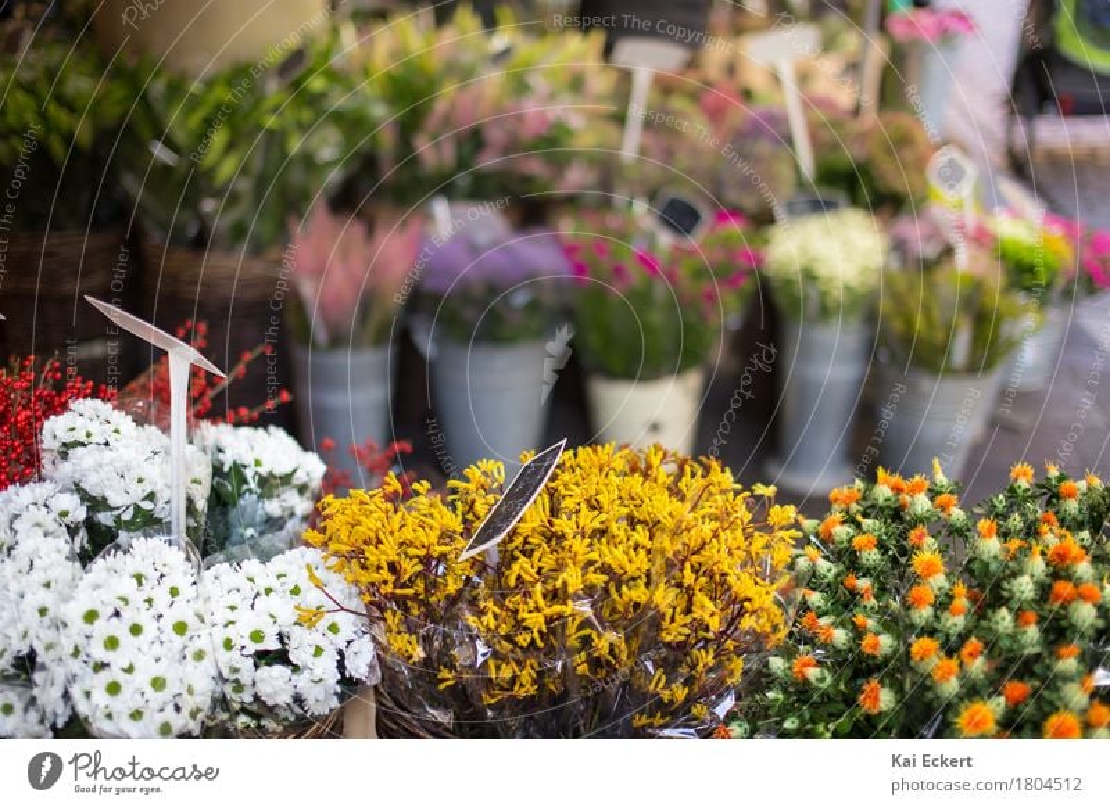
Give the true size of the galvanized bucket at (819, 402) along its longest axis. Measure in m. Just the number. 0.31
